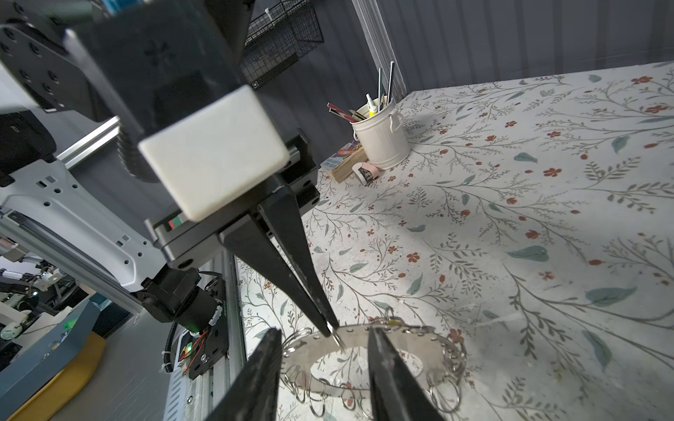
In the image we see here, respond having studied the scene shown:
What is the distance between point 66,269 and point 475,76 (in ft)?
3.60

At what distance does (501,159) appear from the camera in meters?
0.36

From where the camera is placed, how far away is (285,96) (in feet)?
2.28

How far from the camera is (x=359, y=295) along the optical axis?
323 millimetres

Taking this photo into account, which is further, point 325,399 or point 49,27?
point 325,399

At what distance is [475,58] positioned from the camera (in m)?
0.56

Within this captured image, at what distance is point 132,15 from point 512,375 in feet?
0.96

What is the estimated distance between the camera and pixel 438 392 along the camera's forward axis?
208 mm

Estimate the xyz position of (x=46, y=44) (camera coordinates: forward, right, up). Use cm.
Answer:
(14.2, -16.7, 9.1)

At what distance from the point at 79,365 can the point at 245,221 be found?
727mm

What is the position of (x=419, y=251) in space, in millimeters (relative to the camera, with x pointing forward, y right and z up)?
(323, 130, -60)

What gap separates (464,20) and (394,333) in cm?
66.3

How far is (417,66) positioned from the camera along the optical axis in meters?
0.71

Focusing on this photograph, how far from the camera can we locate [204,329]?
430 millimetres

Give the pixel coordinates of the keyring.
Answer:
(419, 346)

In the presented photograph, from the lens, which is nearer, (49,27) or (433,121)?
(49,27)

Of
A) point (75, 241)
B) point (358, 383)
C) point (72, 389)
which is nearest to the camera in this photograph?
point (358, 383)

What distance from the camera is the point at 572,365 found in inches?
7.05

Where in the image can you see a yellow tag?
(392, 322)
